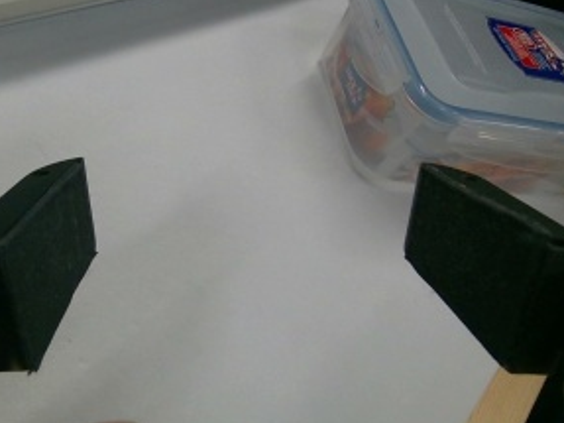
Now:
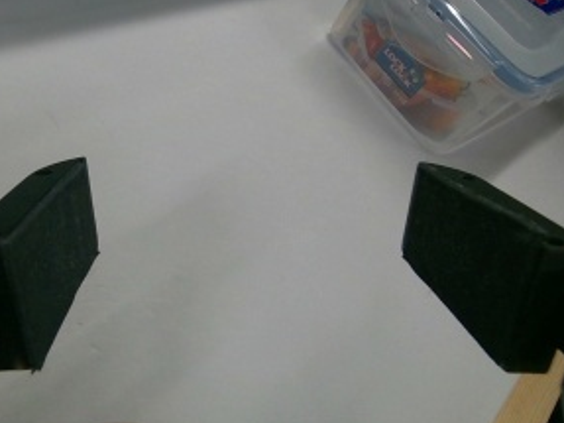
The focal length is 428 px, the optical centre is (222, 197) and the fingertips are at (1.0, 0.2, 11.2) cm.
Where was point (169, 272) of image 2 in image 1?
[158, 284]
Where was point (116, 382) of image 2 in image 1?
[107, 391]
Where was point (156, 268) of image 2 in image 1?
[145, 281]
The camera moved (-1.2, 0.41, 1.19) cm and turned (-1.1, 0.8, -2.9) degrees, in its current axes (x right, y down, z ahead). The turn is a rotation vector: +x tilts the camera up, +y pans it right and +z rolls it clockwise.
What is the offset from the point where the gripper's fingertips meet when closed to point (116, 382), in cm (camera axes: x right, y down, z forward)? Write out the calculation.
In image 1: (107, 391)
Lens distortion: small
With the camera's turn undone = (107, 391) rotated by (1.1, -0.8, 2.9) degrees = (92, 376)
Shift in x = 92 − 116 = -24 px
Pixels from centre = 92 − 222 = -130 px
Depth = (focal length × move right − pixels from centre × move ahead) ÷ shift = (428 × (-1.2) − (-130) × 1.19) ÷ (-24) = (-513.6 − (-154.7)) ÷ (-24) = -358.9 ÷ (-24) = 15.0 cm
Right of the camera = (x − centre x) × depth ÷ focal length = (116 − 222) × 15.0 ÷ 428 = -3.7 cm
Down from the camera = (y − centre y) × depth ÷ focal length = (382 − 197) × 15.0 ÷ 428 = 6.5 cm
From the fingertips = (right, down, depth) − fingertips = (-3.7, 6.5, 15.0) − (1.0, 0.2, 11.2) = (-4.7, 6.3, 3.8) cm
Between the fingers? no
